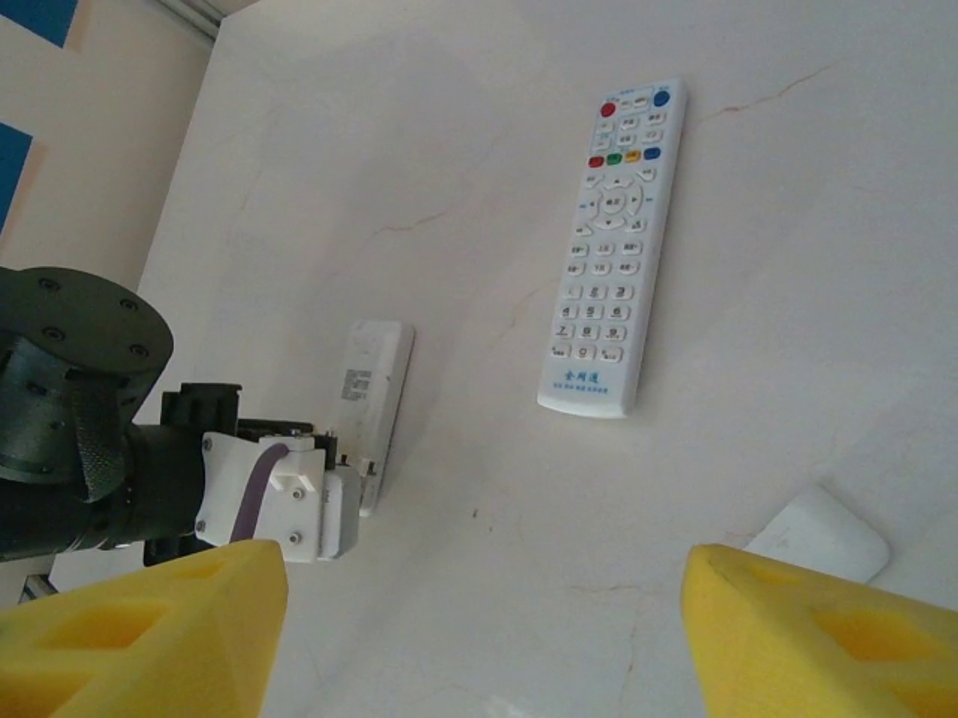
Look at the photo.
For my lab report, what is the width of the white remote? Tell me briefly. The white remote has a width of 1.8 inches.
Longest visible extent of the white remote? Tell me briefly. The physical length of the white remote comes to roughly 7.0 inches.
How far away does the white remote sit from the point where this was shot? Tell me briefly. The distance from the camera to the white remote is 11.2 inches.
